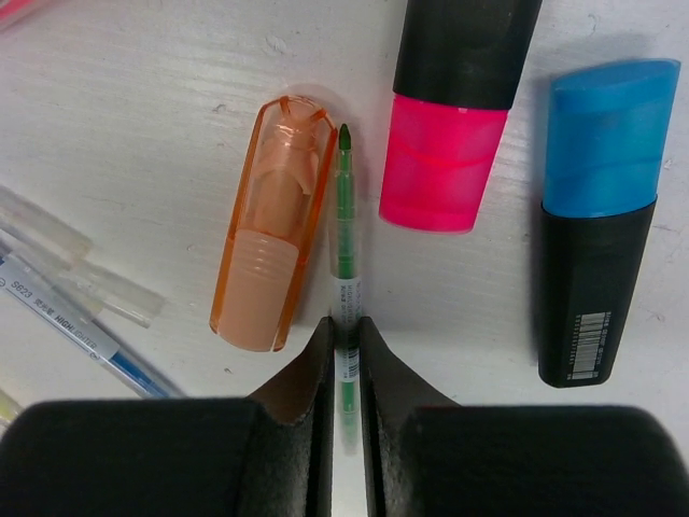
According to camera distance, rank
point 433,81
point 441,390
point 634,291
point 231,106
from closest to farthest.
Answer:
1. point 433,81
2. point 231,106
3. point 634,291
4. point 441,390

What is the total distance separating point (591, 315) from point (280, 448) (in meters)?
0.112

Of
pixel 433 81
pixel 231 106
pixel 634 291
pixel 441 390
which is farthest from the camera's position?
pixel 441 390

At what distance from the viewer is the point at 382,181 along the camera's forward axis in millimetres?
112

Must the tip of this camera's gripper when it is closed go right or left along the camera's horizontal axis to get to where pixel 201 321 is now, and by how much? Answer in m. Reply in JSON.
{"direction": "left", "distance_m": 0.055}

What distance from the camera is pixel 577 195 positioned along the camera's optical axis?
0.104 meters

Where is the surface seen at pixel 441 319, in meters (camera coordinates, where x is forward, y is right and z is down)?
(0.149, 0.031, 0.019)

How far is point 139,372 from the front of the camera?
0.172m

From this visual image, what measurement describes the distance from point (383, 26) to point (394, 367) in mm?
79

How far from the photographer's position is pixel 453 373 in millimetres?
164

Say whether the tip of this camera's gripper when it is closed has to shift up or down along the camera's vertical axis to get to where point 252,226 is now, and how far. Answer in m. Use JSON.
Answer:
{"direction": "up", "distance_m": 0.029}

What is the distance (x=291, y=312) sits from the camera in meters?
0.137

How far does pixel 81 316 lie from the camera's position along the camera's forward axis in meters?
0.156

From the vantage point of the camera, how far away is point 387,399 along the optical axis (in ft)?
0.257

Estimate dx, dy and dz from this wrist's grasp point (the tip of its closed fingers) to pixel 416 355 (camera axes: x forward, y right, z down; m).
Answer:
(0.011, 0.025, 0.016)

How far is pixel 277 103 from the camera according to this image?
0.338 feet

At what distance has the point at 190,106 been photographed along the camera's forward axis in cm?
11.1

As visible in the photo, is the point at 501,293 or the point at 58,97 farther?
the point at 501,293

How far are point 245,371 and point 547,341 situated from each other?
0.373ft

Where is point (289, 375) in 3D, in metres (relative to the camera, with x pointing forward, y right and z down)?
(0.093, -0.014, 0.024)

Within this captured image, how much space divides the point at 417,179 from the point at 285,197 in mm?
35

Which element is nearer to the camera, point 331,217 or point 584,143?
point 584,143

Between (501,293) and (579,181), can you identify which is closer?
(579,181)

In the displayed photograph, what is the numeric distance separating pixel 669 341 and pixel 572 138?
0.321 feet

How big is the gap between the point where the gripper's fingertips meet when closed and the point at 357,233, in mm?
36

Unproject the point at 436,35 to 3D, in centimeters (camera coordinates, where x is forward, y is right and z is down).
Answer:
(8.5, 1.7, -4.7)

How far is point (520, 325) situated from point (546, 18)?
9.5 cm
